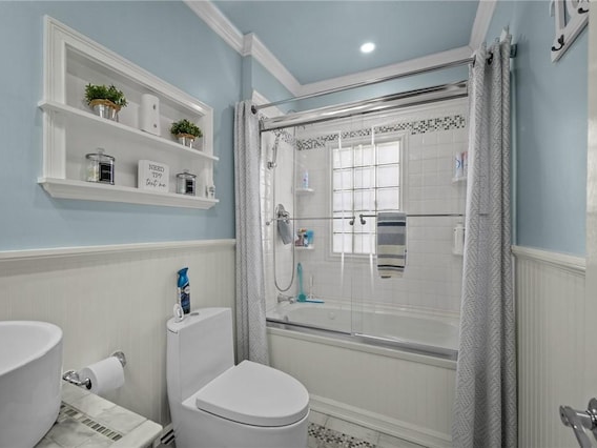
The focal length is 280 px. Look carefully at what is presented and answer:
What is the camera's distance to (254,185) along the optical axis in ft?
6.40

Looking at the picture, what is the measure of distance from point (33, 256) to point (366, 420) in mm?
1884

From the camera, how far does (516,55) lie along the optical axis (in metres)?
1.38

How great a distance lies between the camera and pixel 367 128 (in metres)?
2.06

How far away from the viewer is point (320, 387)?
73.6 inches

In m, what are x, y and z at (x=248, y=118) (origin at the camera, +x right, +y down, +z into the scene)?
(-0.35, -0.73, 1.96)

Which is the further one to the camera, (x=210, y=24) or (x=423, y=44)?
(x=423, y=44)

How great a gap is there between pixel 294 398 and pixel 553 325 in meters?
1.04

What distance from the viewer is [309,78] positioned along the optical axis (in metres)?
2.72

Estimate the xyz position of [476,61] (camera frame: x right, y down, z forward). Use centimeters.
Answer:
(86, -78, 140)

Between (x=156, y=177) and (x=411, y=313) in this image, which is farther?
(x=411, y=313)

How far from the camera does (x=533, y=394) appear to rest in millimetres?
1176

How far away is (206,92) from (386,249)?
60.0 inches

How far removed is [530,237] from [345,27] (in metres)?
1.77

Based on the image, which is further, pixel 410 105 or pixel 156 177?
pixel 410 105

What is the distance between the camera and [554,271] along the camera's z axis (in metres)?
0.99

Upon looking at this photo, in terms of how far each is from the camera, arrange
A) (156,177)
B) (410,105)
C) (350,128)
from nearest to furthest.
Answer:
(156,177) < (410,105) < (350,128)

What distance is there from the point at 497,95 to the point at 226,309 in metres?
1.79

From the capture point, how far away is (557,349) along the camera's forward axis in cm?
98

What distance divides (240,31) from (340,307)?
7.21 feet

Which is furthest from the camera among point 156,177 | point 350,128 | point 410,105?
point 350,128

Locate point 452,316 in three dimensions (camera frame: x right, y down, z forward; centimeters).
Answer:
(109, 65, 205)

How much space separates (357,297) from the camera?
2203 mm
